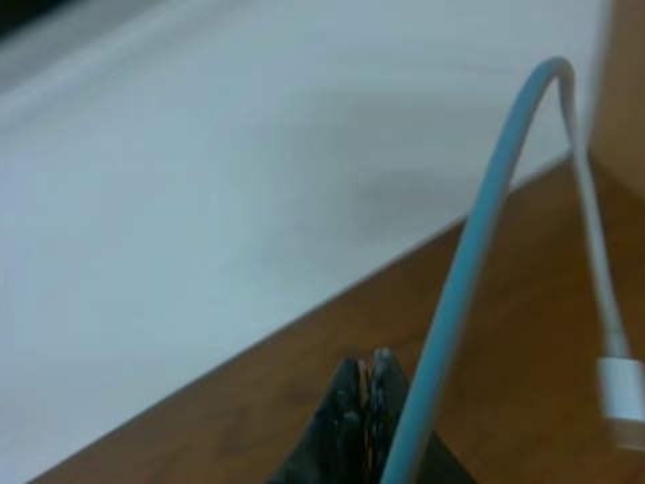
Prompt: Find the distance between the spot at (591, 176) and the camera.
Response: It's 51.8cm away.

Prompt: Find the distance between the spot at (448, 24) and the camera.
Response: It's 34.0cm away.

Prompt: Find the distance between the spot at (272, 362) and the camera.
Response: It's 53.2cm away.

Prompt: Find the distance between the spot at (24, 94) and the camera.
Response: It's 27.2cm away.

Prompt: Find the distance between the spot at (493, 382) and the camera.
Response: It's 43.5cm away.

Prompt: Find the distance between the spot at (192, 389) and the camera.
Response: It's 54.8cm away.

